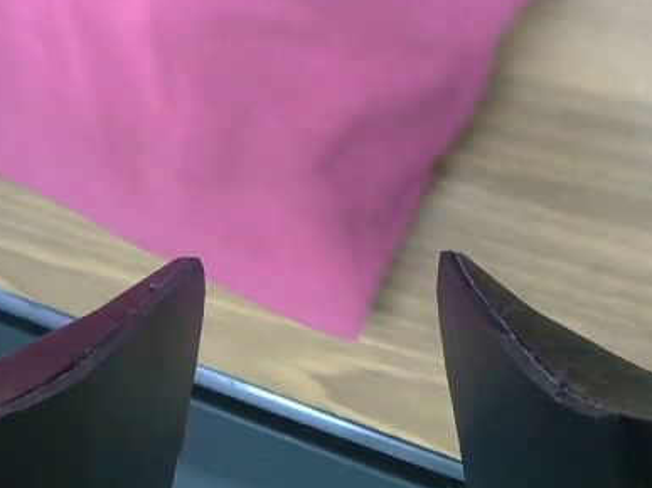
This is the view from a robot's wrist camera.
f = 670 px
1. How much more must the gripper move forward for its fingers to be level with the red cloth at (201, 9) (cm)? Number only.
7.5
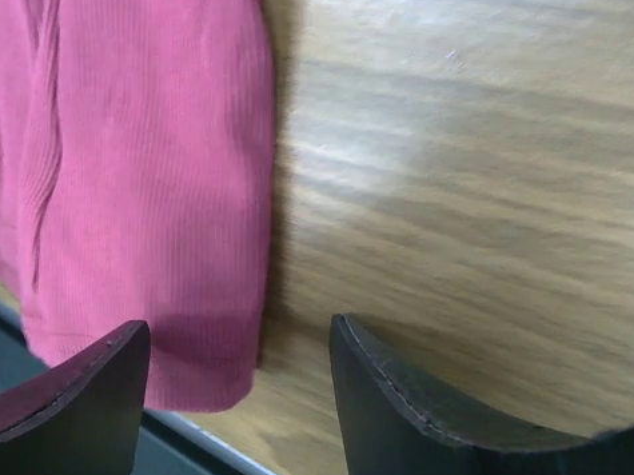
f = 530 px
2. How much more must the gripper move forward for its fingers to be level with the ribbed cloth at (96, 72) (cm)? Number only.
6.0
